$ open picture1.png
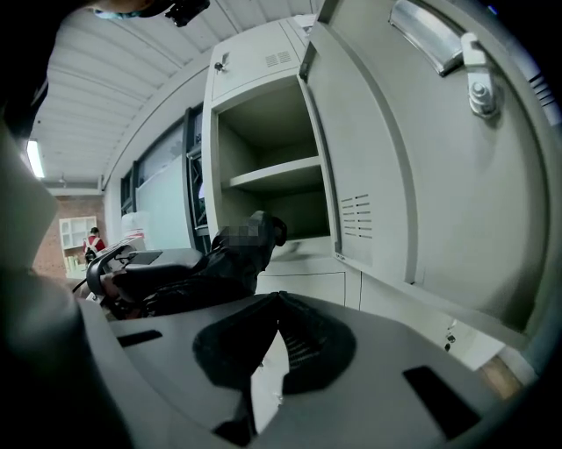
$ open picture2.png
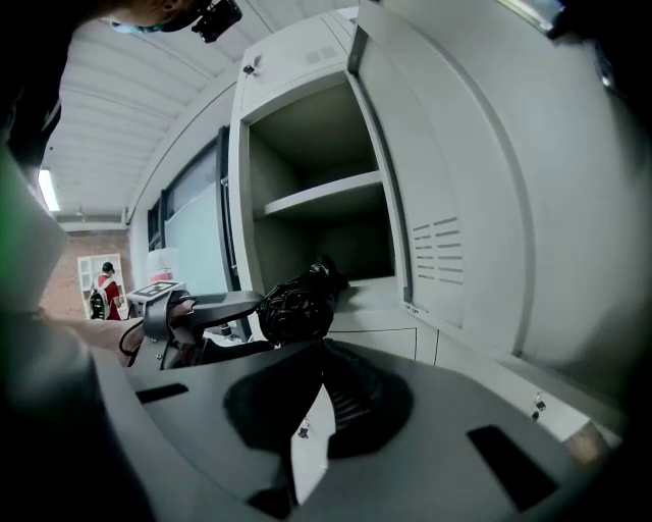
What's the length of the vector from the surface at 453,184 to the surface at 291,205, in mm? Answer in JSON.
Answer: {"value_mm": 254}
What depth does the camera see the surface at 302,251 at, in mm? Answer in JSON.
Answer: {"value_mm": 496}
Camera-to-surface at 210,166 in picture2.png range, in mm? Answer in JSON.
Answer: {"value_mm": 1306}
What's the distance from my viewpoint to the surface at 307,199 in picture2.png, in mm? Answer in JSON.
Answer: {"value_mm": 268}
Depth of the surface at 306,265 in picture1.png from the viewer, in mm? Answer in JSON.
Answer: {"value_mm": 243}
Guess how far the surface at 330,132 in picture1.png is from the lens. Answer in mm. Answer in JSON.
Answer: {"value_mm": 195}
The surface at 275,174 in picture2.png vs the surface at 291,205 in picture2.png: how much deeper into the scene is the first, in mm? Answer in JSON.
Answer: {"value_mm": 95}
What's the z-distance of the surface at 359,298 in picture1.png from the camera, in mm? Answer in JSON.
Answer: {"value_mm": 215}
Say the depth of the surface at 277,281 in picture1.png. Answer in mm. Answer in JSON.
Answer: {"value_mm": 258}
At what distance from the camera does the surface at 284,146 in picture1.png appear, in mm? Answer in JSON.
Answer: {"value_mm": 579}
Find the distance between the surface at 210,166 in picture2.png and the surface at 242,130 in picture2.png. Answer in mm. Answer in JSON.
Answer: {"value_mm": 1696}
